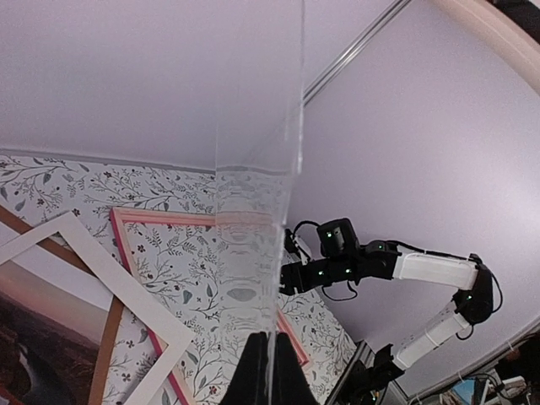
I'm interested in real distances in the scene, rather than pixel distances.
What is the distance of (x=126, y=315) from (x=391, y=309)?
0.729 metres

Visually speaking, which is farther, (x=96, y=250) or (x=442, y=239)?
(x=442, y=239)

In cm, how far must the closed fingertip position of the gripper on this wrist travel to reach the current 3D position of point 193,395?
38.7

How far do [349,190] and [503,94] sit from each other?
0.569 metres

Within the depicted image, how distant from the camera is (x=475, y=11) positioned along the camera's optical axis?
0.591m

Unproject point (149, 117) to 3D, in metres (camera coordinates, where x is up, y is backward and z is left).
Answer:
(0.185, -0.607, 0.270)

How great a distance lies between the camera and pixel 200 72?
0.595 m

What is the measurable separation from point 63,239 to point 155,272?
0.588ft

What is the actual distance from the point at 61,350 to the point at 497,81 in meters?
1.131

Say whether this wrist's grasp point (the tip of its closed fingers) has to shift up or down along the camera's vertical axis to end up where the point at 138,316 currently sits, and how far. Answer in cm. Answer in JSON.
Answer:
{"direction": "down", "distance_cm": 13.1}

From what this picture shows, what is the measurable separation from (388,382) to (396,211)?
1.547 feet

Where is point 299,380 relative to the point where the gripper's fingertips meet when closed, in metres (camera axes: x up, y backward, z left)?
(0.005, 0.030, -0.008)

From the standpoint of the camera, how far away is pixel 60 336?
11.13 inches

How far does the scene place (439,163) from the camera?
0.713 m

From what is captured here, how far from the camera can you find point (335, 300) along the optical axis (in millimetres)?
865

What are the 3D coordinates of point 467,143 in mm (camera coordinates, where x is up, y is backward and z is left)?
(153, -666, -566)

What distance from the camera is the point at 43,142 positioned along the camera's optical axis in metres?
0.456

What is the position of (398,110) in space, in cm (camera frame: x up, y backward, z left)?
(26.4, -77.2, -39.3)

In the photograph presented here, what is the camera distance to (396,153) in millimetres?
781

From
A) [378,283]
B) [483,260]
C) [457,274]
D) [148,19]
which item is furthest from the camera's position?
[378,283]

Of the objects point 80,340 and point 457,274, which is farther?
point 457,274

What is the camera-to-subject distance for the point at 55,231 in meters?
0.379

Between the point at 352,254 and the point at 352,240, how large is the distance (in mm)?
29

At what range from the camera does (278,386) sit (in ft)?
0.204

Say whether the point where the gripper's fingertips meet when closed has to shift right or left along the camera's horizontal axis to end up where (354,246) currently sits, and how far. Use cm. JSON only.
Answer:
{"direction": "right", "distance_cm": 17.2}

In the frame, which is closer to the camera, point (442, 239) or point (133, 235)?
point (133, 235)

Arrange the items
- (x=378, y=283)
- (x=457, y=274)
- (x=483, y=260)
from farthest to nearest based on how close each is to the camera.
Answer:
(x=378, y=283) > (x=483, y=260) > (x=457, y=274)
